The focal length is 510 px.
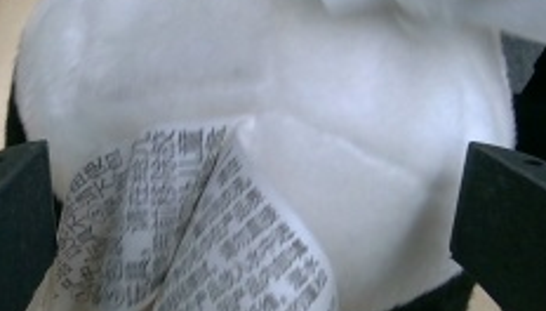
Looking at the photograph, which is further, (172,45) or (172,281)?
(172,45)

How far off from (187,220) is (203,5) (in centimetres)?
4.8

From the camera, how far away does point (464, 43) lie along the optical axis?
0.12 m

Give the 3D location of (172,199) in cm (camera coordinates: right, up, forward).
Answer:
(-1.7, -0.7, 8.5)

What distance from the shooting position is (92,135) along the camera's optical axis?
0.09 meters

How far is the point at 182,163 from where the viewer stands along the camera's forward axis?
85 mm

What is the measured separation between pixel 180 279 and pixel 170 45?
1.97 inches

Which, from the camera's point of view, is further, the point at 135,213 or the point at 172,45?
the point at 172,45

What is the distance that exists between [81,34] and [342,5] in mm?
51

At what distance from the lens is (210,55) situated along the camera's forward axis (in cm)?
9.6

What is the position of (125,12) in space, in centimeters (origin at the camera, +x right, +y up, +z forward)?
(-3.3, 3.2, 10.9)

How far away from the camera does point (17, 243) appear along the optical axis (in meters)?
0.08

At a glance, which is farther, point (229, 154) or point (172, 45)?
point (172, 45)

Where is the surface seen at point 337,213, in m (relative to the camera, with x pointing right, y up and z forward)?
(0.011, -0.010, 0.096)

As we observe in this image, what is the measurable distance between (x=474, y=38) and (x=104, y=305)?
9.6cm

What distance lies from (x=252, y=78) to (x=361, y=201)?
0.104ft

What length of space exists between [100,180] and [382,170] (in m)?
0.05

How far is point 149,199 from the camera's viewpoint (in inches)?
3.31

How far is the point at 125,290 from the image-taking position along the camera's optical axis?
0.280ft

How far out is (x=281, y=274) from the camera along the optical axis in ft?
0.26

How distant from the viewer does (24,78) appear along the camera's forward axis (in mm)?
101
